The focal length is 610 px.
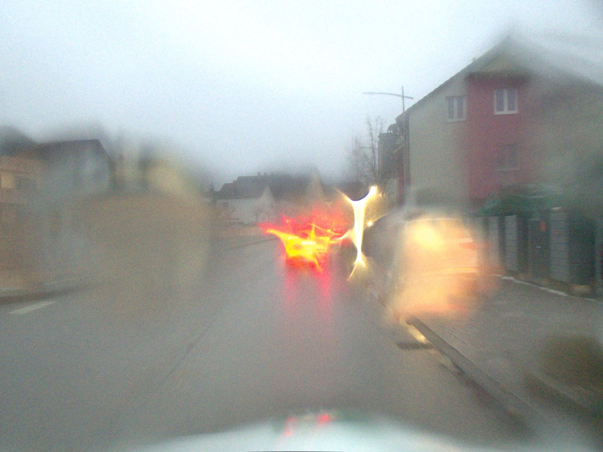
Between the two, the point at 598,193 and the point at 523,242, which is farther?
the point at 598,193

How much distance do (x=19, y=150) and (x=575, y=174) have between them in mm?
46793

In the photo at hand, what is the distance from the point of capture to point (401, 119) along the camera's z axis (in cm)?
3382

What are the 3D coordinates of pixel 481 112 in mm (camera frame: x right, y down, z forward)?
(9243, -5558, 31385)

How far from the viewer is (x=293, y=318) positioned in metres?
10.1

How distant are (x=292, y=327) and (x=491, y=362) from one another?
327 centimetres

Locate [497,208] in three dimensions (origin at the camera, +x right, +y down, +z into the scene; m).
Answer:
(5.96, -0.50, 18.59)

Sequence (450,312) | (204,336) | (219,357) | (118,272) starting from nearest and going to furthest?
(219,357), (204,336), (450,312), (118,272)

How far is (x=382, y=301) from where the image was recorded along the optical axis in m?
13.0

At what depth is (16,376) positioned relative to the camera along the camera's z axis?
6105mm

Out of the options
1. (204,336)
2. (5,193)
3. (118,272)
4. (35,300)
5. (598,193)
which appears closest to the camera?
(204,336)

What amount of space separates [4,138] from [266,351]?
5149 centimetres

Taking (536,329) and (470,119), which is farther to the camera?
(470,119)

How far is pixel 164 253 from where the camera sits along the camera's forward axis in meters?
23.3

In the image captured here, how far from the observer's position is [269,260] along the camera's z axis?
22.6 meters

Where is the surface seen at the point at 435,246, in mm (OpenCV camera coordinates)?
(2857, 427, 13062)

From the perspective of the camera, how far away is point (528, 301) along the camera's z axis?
1156cm

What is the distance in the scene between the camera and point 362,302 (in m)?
12.5

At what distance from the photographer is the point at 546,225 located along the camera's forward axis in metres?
13.6

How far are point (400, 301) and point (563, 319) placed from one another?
12.7ft

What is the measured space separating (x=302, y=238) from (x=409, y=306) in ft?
33.5

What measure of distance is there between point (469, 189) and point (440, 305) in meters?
21.3

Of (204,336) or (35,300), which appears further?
(35,300)
